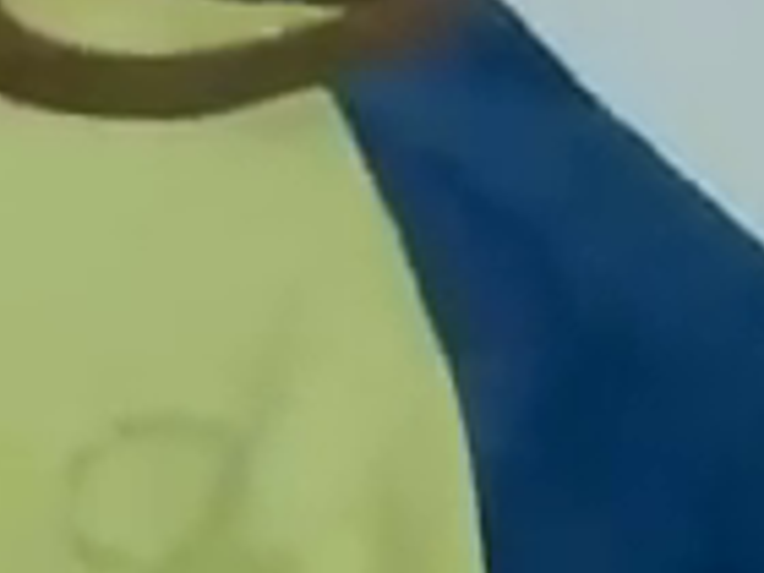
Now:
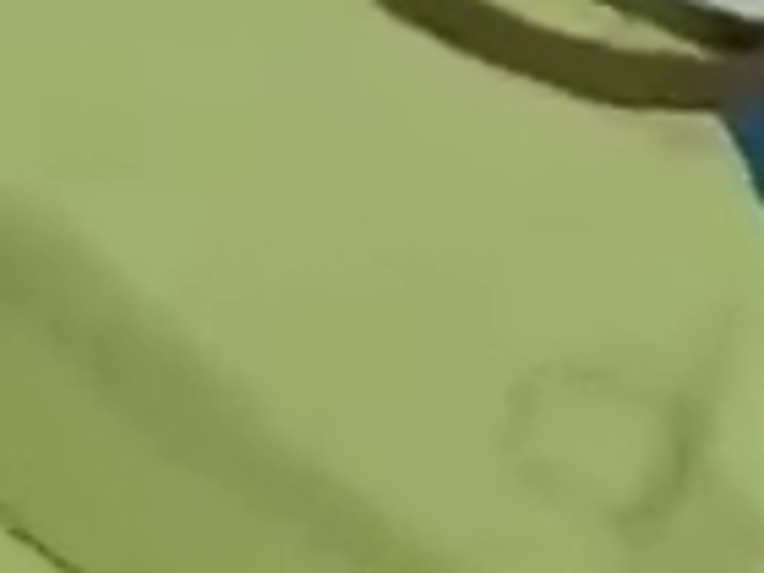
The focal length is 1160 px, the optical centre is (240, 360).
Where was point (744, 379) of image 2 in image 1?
[313, 384]
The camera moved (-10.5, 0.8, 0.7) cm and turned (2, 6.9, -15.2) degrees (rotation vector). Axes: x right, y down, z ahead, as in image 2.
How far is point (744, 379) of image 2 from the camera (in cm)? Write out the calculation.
Match in image 1: (313, 384)
Lens distortion: too large to triangulate
Estimated depth ≈ 19.6 cm
